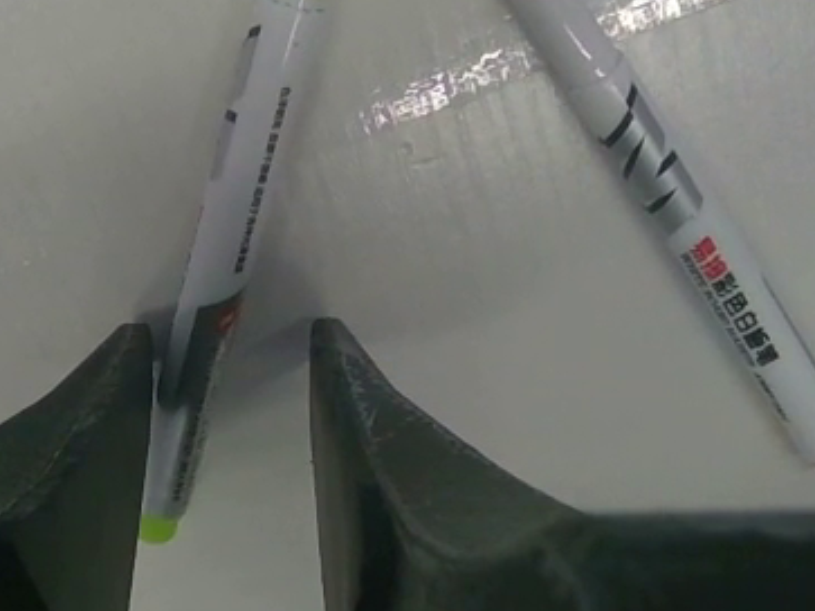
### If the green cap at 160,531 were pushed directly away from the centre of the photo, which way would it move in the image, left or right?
left

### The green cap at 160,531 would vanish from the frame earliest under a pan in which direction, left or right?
right

